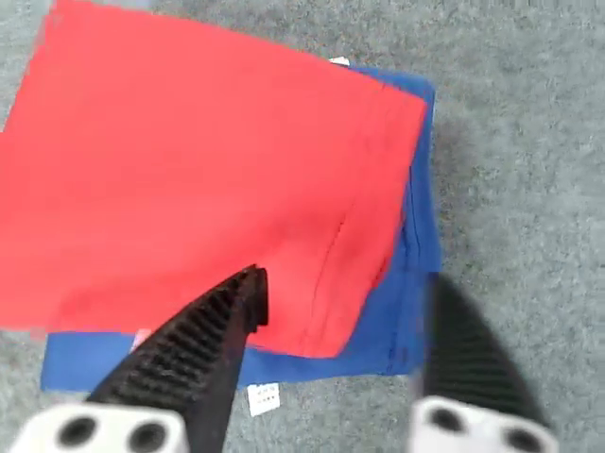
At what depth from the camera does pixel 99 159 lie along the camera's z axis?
177mm

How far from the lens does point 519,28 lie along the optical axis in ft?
0.883

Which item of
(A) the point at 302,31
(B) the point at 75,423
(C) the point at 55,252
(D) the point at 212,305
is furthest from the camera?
(A) the point at 302,31

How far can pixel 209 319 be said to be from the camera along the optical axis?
0.107 m

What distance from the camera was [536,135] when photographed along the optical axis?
270mm

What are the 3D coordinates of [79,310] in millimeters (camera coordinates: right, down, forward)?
(-86, 36, 172)

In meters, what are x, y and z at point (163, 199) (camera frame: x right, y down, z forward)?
(-0.055, -0.009, 0.177)

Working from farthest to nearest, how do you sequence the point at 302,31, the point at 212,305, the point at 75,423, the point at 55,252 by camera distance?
the point at 302,31 > the point at 55,252 > the point at 212,305 > the point at 75,423

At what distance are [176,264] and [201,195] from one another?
0.030 metres

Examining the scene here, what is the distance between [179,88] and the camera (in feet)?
0.596

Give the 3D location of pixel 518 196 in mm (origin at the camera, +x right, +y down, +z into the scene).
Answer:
(139, -15, 271)

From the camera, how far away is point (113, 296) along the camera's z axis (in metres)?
0.173

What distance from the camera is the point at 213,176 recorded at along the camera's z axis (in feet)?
0.590

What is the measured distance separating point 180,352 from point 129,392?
1.4 cm

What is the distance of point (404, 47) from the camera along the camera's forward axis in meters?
0.267

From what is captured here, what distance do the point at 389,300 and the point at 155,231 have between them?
0.349ft

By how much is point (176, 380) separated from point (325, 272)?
10.1 centimetres

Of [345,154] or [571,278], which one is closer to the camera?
[345,154]

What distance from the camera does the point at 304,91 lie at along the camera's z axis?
0.604ft

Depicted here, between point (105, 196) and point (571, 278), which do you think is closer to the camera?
point (105, 196)

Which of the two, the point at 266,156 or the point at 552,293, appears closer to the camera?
the point at 266,156

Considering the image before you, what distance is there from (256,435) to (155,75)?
217 mm

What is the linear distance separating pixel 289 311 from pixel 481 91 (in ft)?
0.626
